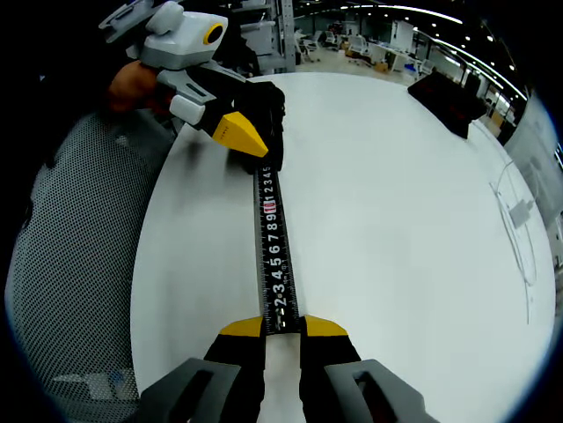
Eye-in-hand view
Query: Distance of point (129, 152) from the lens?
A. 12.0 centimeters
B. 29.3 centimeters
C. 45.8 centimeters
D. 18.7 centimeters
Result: D. 18.7 centimeters
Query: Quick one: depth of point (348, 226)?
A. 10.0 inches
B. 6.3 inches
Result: B. 6.3 inches
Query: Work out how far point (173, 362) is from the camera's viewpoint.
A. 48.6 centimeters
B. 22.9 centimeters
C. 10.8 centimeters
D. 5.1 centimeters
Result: C. 10.8 centimeters
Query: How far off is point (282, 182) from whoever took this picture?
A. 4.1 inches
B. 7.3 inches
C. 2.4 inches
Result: B. 7.3 inches
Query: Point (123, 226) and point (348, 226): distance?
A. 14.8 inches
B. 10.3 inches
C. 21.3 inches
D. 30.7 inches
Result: B. 10.3 inches
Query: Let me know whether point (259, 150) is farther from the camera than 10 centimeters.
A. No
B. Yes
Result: B. Yes
